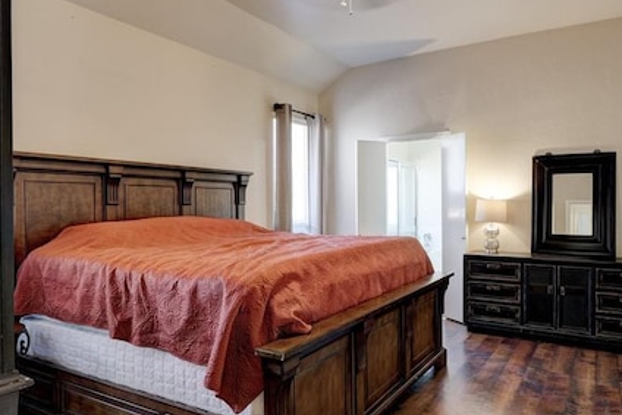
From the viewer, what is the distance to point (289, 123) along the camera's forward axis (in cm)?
508

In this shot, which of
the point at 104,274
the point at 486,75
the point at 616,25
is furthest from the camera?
the point at 486,75

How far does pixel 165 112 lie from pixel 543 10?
338cm

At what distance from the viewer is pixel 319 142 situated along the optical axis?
5539 mm

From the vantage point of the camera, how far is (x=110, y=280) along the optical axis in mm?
2271

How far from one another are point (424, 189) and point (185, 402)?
17.9ft

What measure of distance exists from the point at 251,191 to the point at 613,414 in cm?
366

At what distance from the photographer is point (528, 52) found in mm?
4312

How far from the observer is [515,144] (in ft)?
14.4

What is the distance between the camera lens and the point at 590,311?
12.1ft

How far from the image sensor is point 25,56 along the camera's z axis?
3.24 metres

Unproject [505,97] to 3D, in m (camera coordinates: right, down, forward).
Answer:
(1.98, -1.12, 4.46)

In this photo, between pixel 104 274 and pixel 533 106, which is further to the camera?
pixel 533 106

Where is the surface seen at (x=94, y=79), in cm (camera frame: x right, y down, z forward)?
(-156, -94, 361)

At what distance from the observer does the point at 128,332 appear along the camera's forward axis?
216cm

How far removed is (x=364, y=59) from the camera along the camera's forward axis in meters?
5.23

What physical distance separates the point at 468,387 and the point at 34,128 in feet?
11.0

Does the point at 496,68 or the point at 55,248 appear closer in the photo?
the point at 55,248

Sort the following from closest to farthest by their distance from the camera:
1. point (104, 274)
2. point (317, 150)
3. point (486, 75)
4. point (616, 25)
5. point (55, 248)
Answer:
1. point (104, 274)
2. point (55, 248)
3. point (616, 25)
4. point (486, 75)
5. point (317, 150)

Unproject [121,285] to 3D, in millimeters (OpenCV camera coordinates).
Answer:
(-846, 352, 2224)

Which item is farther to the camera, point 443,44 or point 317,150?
point 317,150

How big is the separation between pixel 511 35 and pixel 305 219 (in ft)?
9.79

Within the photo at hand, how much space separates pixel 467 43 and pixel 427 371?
331cm
